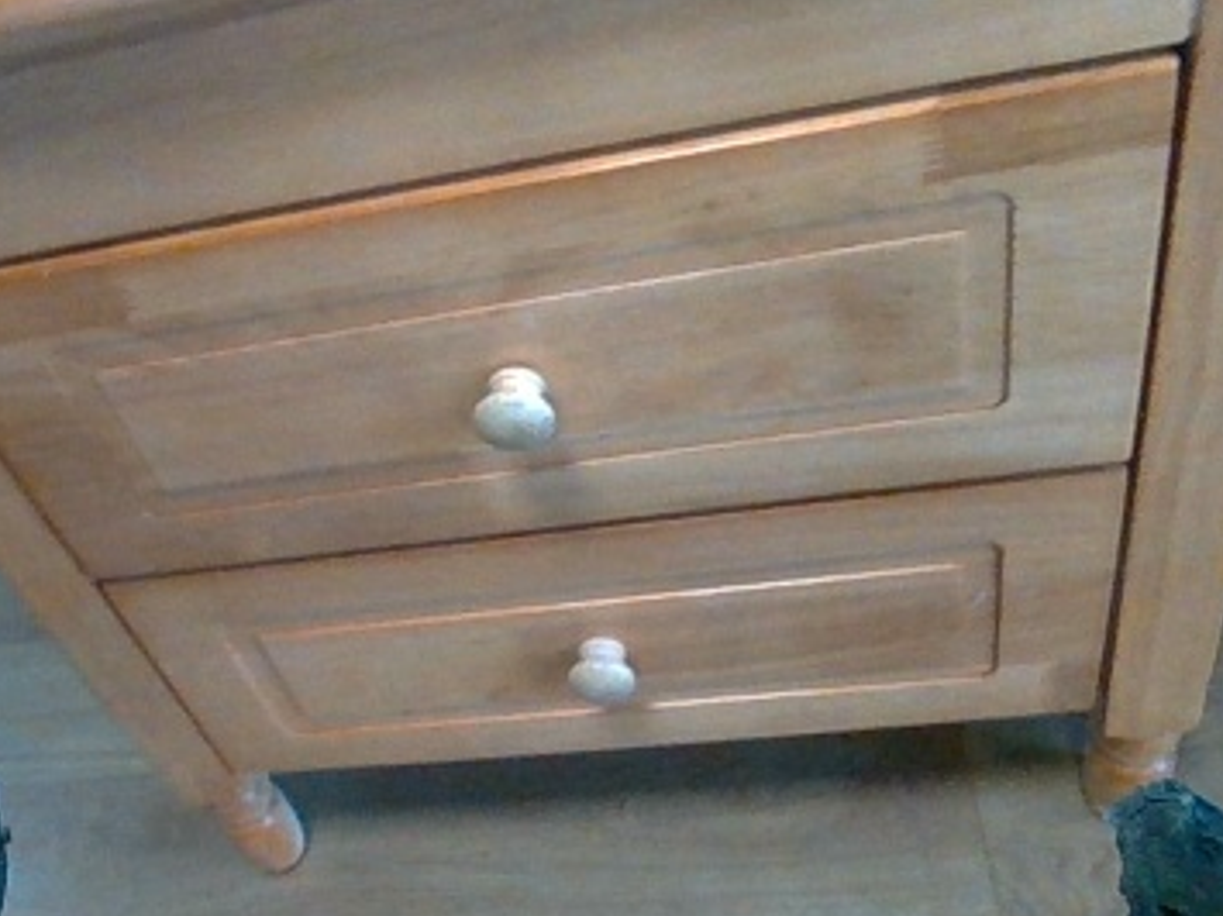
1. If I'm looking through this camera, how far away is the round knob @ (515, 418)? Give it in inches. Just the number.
16.5
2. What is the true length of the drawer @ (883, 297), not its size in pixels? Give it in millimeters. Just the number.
368
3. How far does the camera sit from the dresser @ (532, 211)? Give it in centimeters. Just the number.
38.5
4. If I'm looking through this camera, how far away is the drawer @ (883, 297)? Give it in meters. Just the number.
0.396
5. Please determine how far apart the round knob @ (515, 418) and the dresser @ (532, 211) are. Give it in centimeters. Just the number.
6.5
